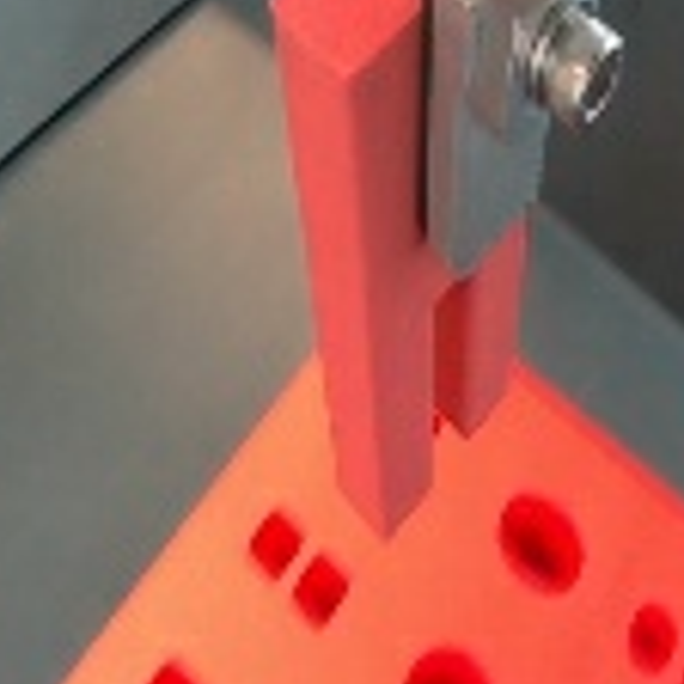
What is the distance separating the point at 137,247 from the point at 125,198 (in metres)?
0.03

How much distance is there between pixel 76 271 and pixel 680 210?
1.050 ft

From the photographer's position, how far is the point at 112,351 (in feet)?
1.65

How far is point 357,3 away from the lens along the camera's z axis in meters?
0.12

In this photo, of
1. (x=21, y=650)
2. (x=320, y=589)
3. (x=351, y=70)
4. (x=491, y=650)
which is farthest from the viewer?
(x=21, y=650)

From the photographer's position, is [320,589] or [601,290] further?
[601,290]

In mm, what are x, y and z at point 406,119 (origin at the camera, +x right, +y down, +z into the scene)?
(9, -23, 130)

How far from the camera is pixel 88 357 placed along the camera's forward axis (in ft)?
1.65

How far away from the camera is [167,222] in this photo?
1.765 ft

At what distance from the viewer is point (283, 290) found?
516mm

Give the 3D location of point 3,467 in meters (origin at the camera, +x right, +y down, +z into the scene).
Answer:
(-0.167, 0.047, 0.477)

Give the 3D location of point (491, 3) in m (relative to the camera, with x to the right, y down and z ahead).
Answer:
(0.018, -0.030, 0.113)

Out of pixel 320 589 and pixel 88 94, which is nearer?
pixel 320 589

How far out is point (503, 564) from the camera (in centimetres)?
39.5

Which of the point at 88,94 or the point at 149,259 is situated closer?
the point at 149,259

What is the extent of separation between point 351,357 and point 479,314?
3.3 cm

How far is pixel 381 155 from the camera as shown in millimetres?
130

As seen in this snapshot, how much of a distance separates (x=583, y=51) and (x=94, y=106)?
1.651ft

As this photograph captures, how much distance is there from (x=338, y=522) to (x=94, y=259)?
0.20 m

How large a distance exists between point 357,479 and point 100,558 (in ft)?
0.98

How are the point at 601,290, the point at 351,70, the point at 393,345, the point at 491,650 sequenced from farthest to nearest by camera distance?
1. the point at 601,290
2. the point at 491,650
3. the point at 393,345
4. the point at 351,70

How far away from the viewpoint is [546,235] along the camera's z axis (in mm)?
526

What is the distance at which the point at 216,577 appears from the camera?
0.40m
